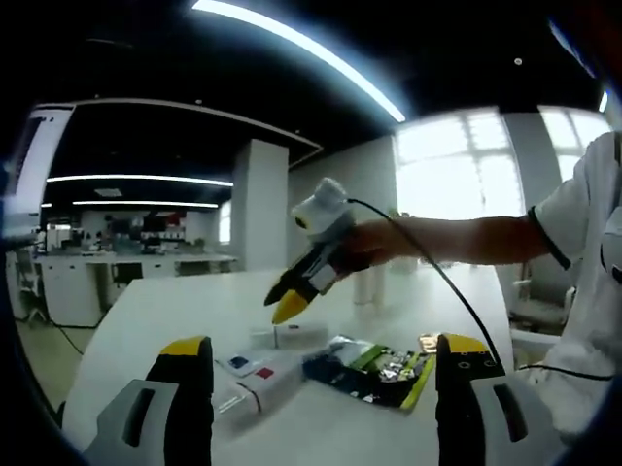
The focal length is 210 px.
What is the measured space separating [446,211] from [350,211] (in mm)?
2464

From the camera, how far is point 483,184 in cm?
183.3

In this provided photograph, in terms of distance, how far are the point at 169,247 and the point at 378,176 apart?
4742 mm

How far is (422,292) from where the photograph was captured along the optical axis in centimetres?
58.9

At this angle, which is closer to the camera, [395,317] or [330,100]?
[395,317]

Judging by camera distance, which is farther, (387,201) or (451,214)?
(387,201)

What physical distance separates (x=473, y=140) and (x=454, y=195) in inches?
33.20

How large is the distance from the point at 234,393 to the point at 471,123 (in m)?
3.19

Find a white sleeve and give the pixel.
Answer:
(583, 218)

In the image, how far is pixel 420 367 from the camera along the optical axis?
0.664 feet

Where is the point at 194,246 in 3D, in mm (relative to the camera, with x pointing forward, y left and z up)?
(4202, 2950, -20)

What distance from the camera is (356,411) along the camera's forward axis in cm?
14.6

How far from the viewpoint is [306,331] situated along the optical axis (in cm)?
29.3

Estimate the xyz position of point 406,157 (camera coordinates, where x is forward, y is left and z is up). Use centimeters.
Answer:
(253.7, -120.9, 123.0)

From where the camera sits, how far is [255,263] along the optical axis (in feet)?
9.44

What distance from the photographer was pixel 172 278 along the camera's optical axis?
2.562 feet

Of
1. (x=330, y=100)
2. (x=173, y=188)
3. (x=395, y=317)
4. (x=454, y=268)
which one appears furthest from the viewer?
(x=173, y=188)

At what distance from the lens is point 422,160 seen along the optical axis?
7.814 ft
